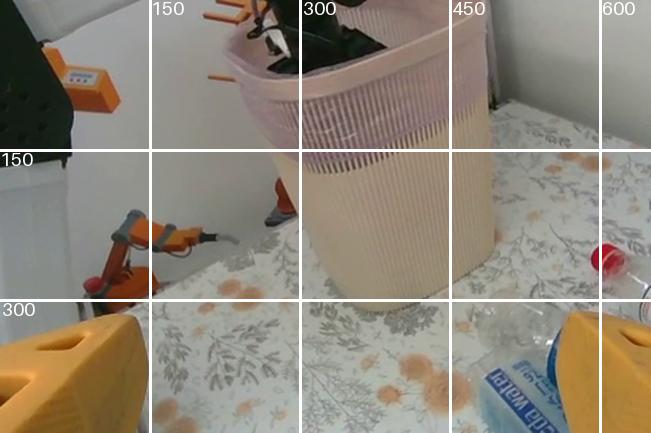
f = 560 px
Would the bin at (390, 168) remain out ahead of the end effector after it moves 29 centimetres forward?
Yes.
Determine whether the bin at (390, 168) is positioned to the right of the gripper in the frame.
Yes.
